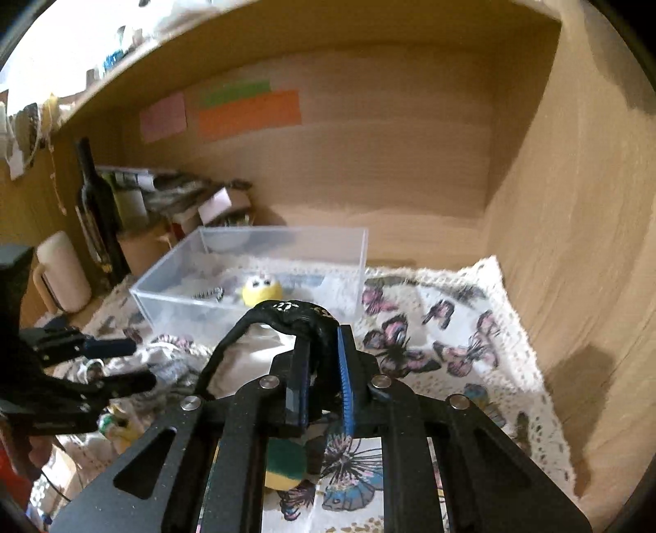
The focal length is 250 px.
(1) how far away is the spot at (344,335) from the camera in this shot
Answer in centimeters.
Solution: 10.7 cm
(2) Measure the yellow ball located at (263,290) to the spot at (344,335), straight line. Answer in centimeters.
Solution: 18.8 cm
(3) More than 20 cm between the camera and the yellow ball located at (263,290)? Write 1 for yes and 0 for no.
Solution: 1
